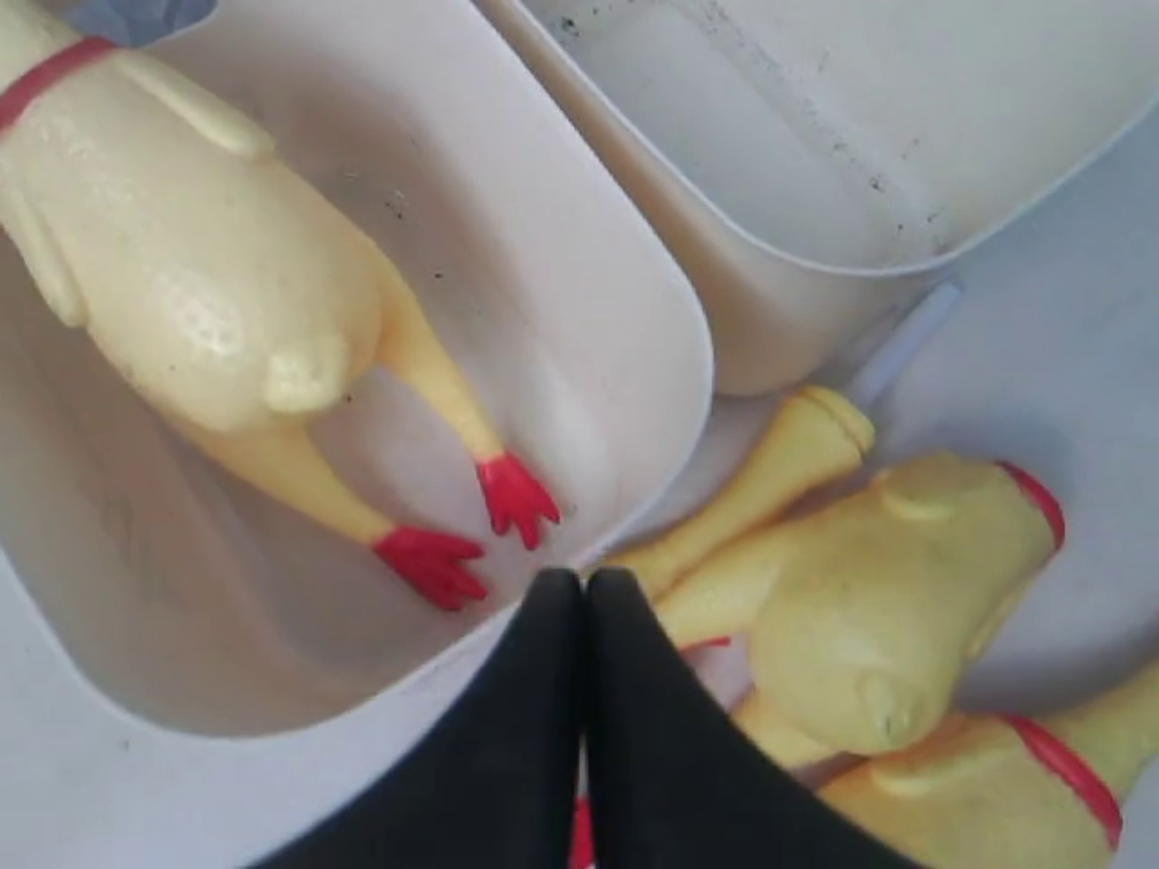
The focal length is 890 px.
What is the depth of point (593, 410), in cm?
36.4
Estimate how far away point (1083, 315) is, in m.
0.41
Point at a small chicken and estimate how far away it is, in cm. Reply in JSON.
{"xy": [239, 303], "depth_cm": 25.1}
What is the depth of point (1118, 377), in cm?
40.3
